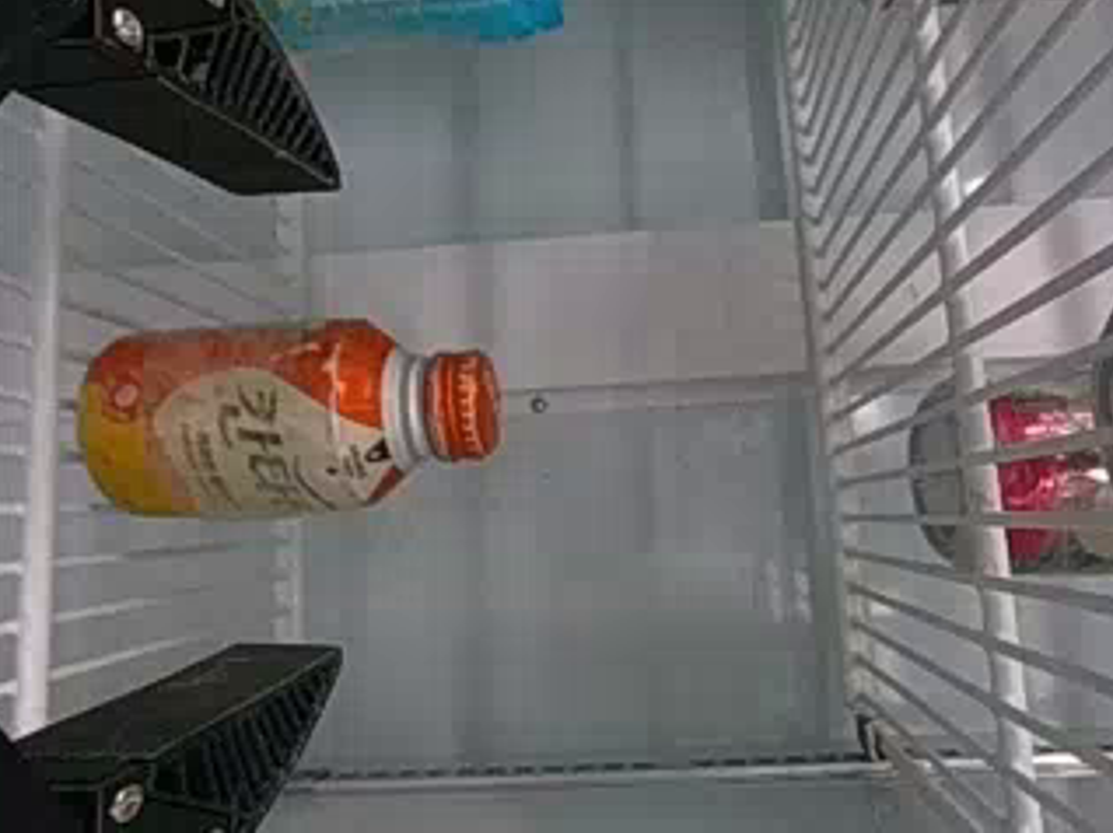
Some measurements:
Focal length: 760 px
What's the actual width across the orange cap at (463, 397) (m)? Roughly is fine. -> 0.02 meters
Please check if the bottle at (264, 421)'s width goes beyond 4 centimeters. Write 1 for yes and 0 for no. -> 1
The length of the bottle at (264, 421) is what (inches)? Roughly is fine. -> 5 inches
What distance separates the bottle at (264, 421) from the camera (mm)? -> 231 millimeters
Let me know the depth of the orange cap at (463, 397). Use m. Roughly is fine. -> 0.24 meters
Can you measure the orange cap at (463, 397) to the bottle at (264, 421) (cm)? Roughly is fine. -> 6 centimeters
